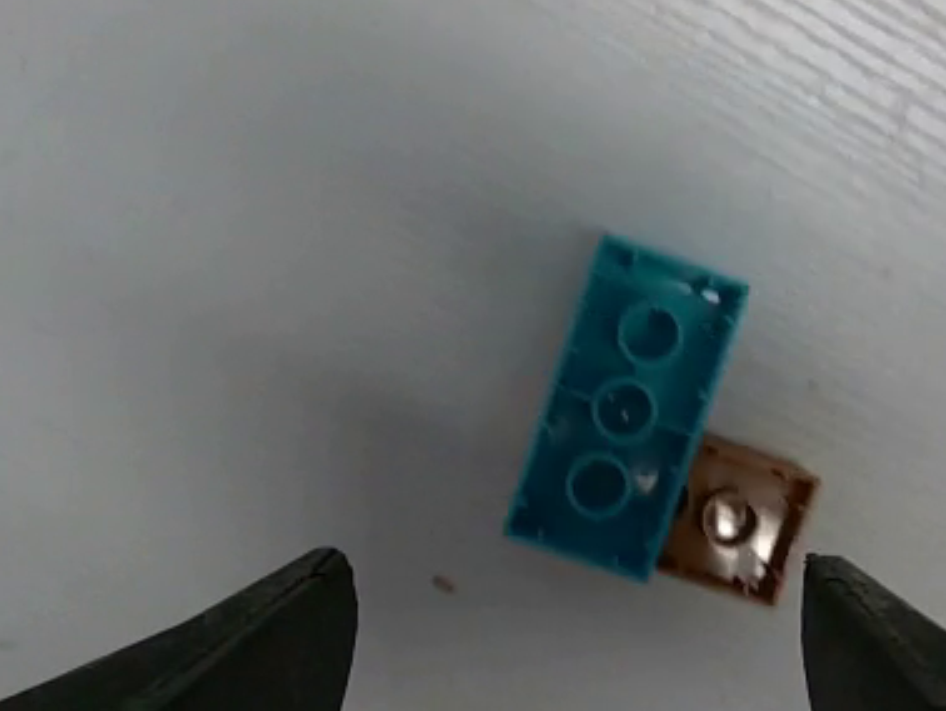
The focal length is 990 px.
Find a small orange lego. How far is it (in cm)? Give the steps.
Pixel: (747, 499)
Edges: (715, 587), (763, 452)
Apparent size = √((763 − 715)² + (587 − 452)²) = 143 px
Physical size ≈ 3.3 cm
Depth = focal length × physical size / apparent size = 990 × 3.3 / 143 = 22.8 cm
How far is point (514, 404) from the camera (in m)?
0.23
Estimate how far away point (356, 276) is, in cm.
21.9
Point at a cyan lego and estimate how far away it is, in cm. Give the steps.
Pixel: (659, 316)
Edges: (576, 556), (677, 260)
Apparent size = √((677 − 576)² + (556 − 260)²) = 313 px
Physical size ≈ 6.2 cm
Depth = focal length × physical size / apparent size = 990 × 6.2 / 313 = 19.6 cm
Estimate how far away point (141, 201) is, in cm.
21.6
